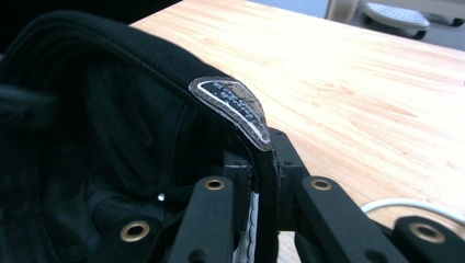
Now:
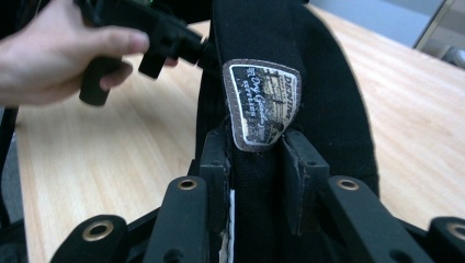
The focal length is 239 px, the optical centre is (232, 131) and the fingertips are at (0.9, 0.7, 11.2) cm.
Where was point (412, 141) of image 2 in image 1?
[319, 110]
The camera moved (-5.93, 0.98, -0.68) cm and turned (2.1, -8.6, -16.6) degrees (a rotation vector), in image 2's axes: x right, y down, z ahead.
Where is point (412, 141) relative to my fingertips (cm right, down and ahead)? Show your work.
Same point in image 1: (319, 110)
Lens distortion: small
Without the rotation = (319, 110) rotated by (-2.1, 8.6, 16.6) degrees = (363, 150)
Parallax in x = 363 - 412 = -49 px
Pixels from centre = 363 - 232 = 131 px
Depth = (focal length * move right - pixels from centre * move ahead) / parallax = (239 * (-5.93) - 131 * (-0.68)) / (-49) = (-1417.27 - (-89.08)) / (-49) = -1328.19 / (-49) = 27.1 cm
Right of the camera ≈ 20.7 cm
Down from the camera ≈ 1.2 cm
From the fingertips = (right, down, depth) - fingertips = (20.7, 1.2, 27.1) - (0.9, 0.7, 11.2) = (19.8, 0.5, 15.9) cm
Is that point where the fingertips would close? no
